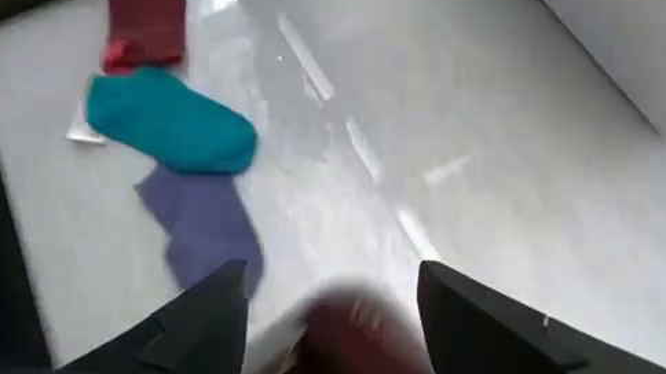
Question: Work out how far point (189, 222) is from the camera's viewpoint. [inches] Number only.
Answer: 15.0

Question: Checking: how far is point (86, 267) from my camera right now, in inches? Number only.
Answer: 14.4

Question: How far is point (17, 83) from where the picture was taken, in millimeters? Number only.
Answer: 423

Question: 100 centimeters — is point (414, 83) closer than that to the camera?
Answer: yes

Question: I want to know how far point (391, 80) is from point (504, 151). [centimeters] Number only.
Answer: 12.5

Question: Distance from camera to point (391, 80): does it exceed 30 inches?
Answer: no

